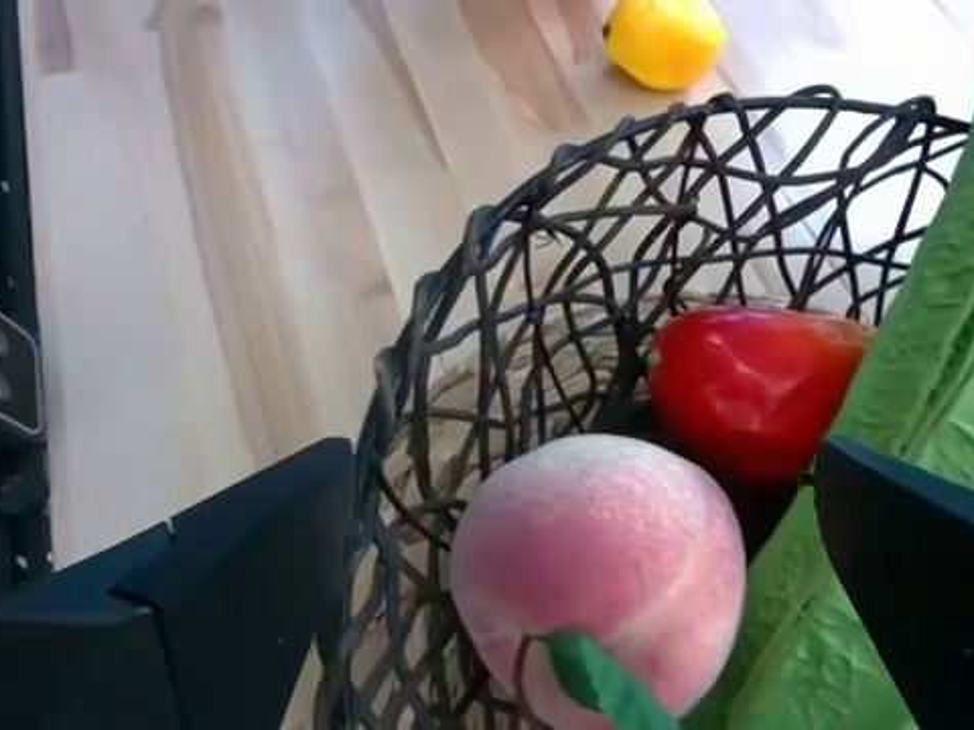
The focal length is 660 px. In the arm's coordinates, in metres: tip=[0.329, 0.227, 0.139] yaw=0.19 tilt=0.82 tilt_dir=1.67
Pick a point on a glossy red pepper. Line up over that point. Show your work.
Glossy red pepper: at (757, 386)
Going straight down, the gripper lands at: (559, 543)
Offset right in the picture: about 0.070 m
Offset up in the picture: about 0.059 m
Picture right, in the arm's axes = (cos(yaw), sin(yaw)) = (cos(0.19), sin(0.19)) = (0.982, 0.189)
Picture up, in the arm's axes = (-sin(yaw), cos(yaw)) = (-0.189, 0.982)
Move = offset right * picture right + offset up * picture up = 0.070 * (0.982, 0.189) + 0.059 * (-0.189, 0.982) = (0.058, 0.071) m
Target = tip + move = (0.329, 0.227) + (0.058, 0.071) = (0.387, 0.298) m
Length of the move = sqrt(0.058^2 + 0.071^2) = 0.092 m
Lined up before the move (within 0.02 m)? 0.092 >= 0.02, so no
